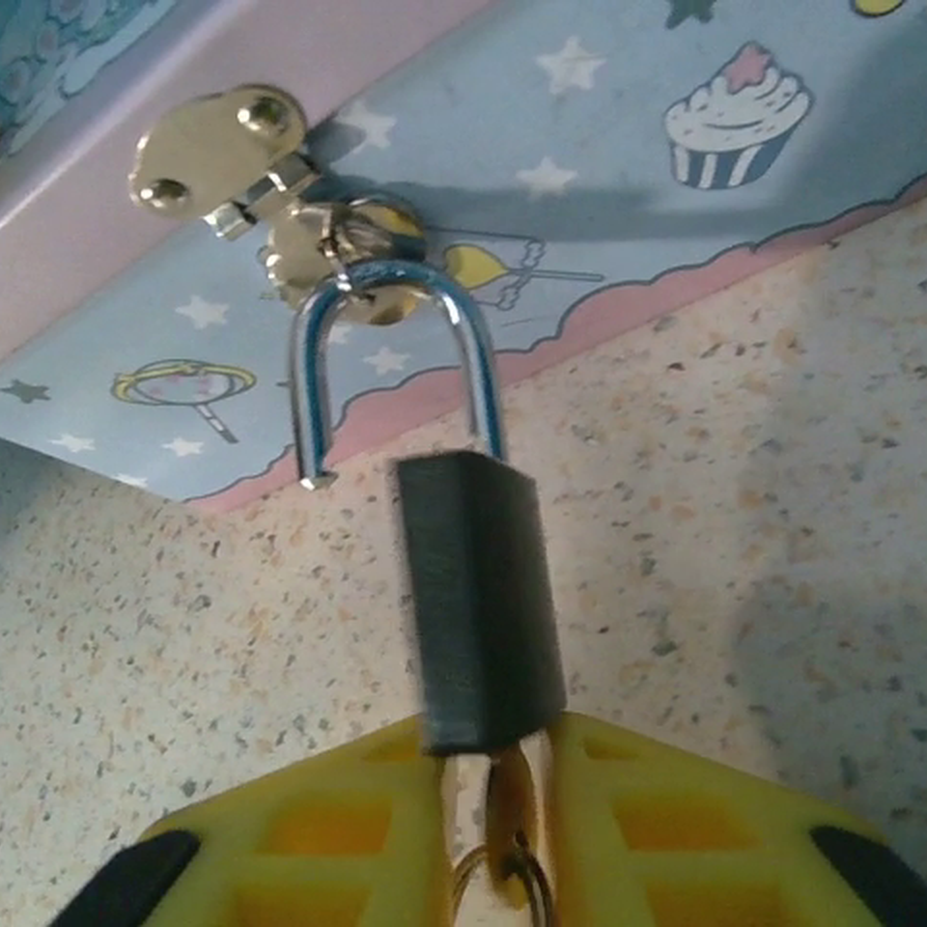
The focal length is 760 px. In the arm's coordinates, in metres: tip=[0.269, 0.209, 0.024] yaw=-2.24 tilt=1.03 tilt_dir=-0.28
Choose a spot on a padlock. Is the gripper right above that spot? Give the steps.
Padlock: at (477, 599)
Going straight down, the gripper lands at: (501, 752)
Error right in the image ≈ 0.013 m (measured parallel to the ground, though from here the point appears left of the landing spot)
Error up in the image ≈ 0.011 m
Image right, in the arm's axes = (cos(yaw), sin(yaw)) = (cos(-2.24), sin(-2.24)) = (-0.620, -0.784)
Image up, in the arm's axes = (-sin(yaw), cos(yaw)) = (0.784, -0.620)
Move = error right × image right + error up × image up = 0.013 × (-0.620, -0.784) + 0.011 × (0.784, -0.620) = (0.001, -0.017) m
New position = tip + move = (0.269, 0.209) + (0.001, -0.017) = (0.270, 0.192) m
Length of the move = √(0.001² + (-0.017)²) = 0.017 m
Lined up (within 0.02 m)? 0.017 < 0.02, so yes
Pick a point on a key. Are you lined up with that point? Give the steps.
Key: at (495, 821)
Going straight down, the gripper lands at: (501, 752)
Error right in the image ≈ -0.002 m
Error up in the image ≈ -0.008 m
Image right, in the arm's axes = (cos(yaw), sin(yaw)) = (cos(-2.24), sin(-2.24)) = (-0.620, -0.784)
Image up, in the arm's axes = (-sin(yaw), cos(yaw)) = (0.784, -0.620)
Move = error right × image right + error up × image up = -0.002 × (-0.620, -0.784) + (-0.008) × (0.784, -0.620) = (-0.005, 0.007) m
New position = tip + move = (0.269, 0.209) + (-0.005, 0.007) = (0.264, 0.216) m
Length of the move = √((-0.005)² + 0.007²) = 0.009 m
Lined up (within 0.02 m)? 0.009 < 0.02, so yes
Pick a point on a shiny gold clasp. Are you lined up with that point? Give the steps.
Shiny gold clasp: at (224, 151)
Going straight down, the gripper lands at: (501, 752)
Error right in the image ≈ -0.004 m
Error up in the image ≈ 0.060 m
Image right, in the arm's axes = (cos(yaw), sin(yaw)) = (cos(-2.24), sin(-2.24)) = (-0.620, -0.784)
Image up, in the arm's axes = (-sin(yaw), cos(yaw)) = (0.784, -0.620)
Move = error right × image right + error up × image up = -0.004 × (-0.620, -0.784) + 0.060 × (0.784, -0.620) = (0.050, -0.034) m
New position = tip + move = (0.269, 0.209) + (0.050, -0.034) = (0.319, 0.175) m
Length of the move = √(0.050² + (-0.034)²) = 0.060 m
Lined up (within 0.02 m)? 0.060 ≥ 0.02, so no
